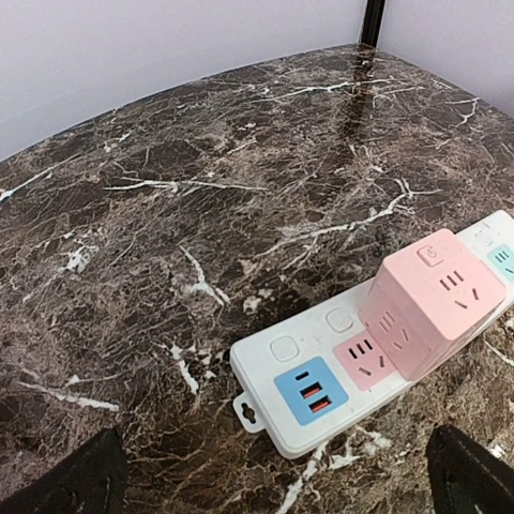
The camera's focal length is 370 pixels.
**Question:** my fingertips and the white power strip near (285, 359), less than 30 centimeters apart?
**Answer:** yes

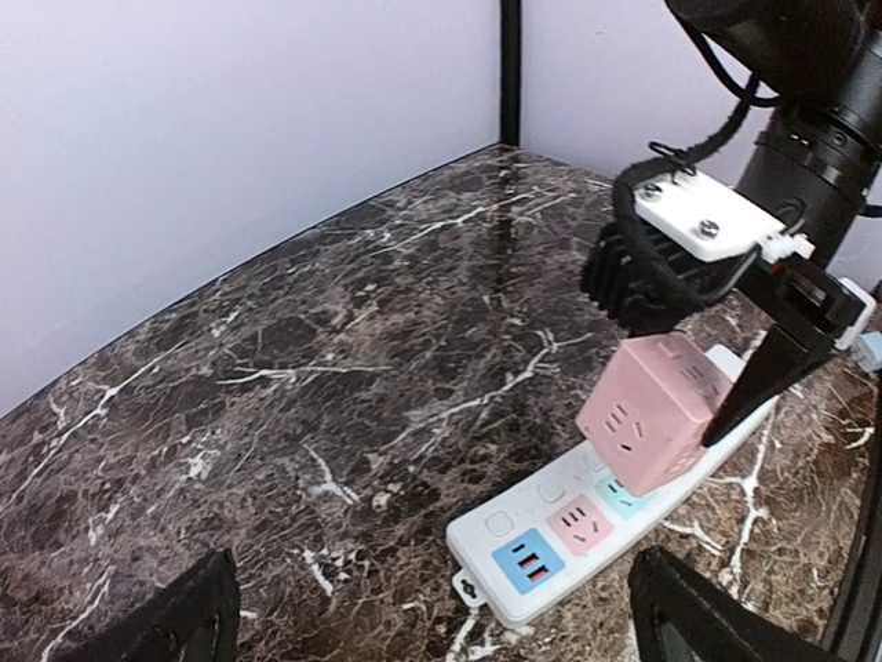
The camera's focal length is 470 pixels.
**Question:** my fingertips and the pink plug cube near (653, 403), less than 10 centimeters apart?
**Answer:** no

